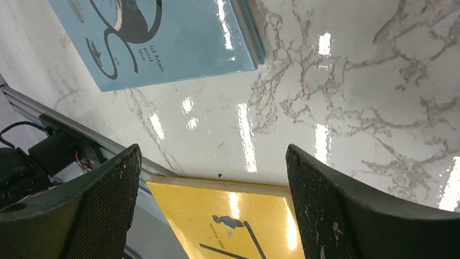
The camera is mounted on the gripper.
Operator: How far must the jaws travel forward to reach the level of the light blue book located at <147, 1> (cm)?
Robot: 10.4 cm.
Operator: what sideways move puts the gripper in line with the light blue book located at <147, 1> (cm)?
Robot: 4.4 cm to the left or so.
